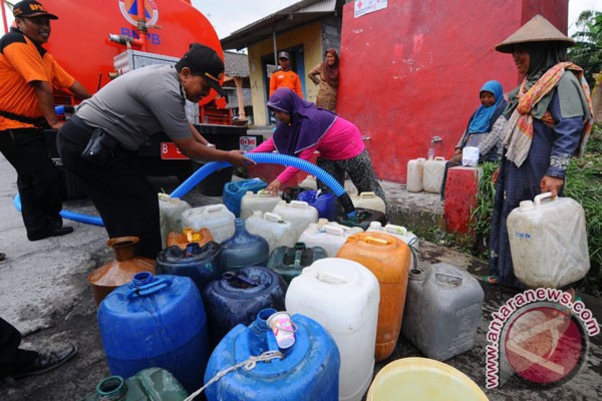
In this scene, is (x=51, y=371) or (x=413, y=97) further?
(x=413, y=97)

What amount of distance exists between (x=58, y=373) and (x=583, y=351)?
9.35ft

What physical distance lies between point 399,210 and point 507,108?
6.34 feet

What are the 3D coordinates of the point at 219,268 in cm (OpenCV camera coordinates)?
(-46, 39, 183)

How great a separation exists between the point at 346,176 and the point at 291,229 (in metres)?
3.91

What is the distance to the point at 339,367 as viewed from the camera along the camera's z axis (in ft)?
4.13

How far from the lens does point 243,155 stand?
264cm

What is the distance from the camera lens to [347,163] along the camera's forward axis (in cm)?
345

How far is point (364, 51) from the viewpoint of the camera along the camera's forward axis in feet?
19.0

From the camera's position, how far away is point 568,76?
1.97 metres

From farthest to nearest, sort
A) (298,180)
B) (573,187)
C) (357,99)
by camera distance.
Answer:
1. (357,99)
2. (298,180)
3. (573,187)

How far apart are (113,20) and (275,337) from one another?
4.72 meters

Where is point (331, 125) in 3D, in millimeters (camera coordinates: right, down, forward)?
(307, -759, 3234)

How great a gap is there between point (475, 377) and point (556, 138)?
1.54m

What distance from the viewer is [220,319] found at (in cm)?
146

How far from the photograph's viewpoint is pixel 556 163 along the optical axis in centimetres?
198

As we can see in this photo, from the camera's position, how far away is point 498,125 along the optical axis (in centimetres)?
383

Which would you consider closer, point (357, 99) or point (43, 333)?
point (43, 333)

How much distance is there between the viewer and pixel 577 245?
1.88 m

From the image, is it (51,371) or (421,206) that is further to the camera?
(421,206)

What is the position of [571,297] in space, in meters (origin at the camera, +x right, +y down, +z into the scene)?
(1.73, 0.62, 2.04)

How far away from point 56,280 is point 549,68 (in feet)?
12.8

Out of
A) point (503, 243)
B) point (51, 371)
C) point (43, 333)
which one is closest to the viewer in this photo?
point (51, 371)
